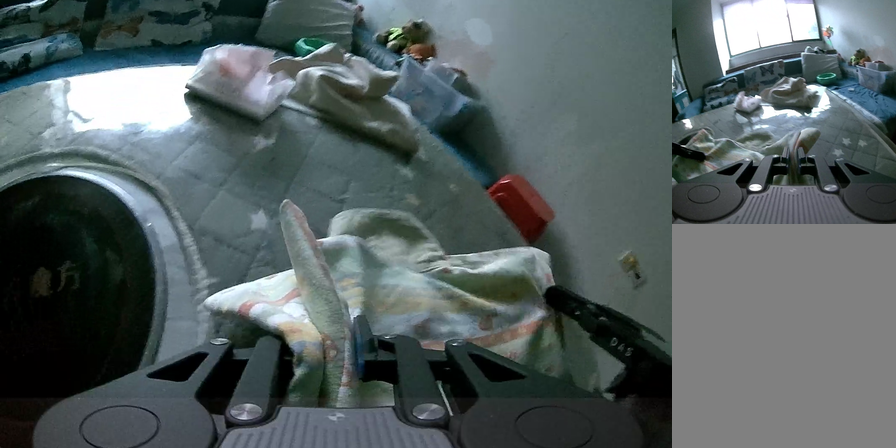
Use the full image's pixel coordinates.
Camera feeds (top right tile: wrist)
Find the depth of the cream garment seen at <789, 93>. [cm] 51.0
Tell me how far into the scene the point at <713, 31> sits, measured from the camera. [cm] 161.8
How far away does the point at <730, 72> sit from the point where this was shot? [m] 2.127
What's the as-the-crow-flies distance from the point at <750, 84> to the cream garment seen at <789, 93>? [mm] 1472
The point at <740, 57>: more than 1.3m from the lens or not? yes
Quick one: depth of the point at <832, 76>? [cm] 153.3
